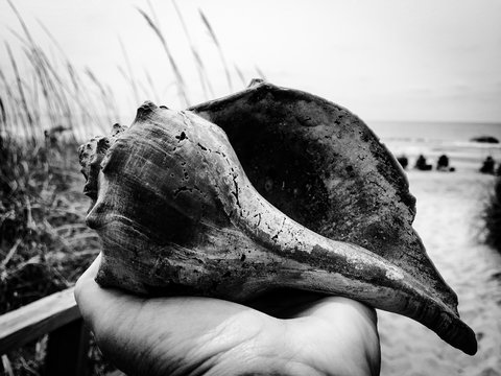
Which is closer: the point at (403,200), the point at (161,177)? The point at (161,177)
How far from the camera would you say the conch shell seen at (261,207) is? 19.2 centimetres
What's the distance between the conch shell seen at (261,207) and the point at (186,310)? 5.4 centimetres
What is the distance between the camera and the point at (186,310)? 17.1 centimetres
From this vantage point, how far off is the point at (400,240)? 21.3 centimetres
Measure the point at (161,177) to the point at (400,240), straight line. 11.8 centimetres
